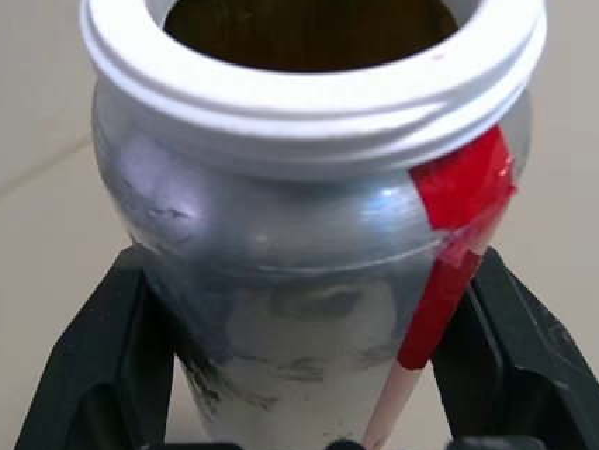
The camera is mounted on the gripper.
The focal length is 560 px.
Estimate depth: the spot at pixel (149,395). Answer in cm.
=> I'd say 8.9 cm.
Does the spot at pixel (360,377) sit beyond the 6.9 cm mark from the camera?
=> yes
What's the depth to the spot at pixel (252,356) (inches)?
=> About 3.2 in from the camera.
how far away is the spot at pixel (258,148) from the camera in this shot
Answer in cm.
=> Close to 5.3 cm.
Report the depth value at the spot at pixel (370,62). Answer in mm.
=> Looks like 89 mm.
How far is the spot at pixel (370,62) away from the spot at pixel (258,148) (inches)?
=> Looks like 1.7 in.
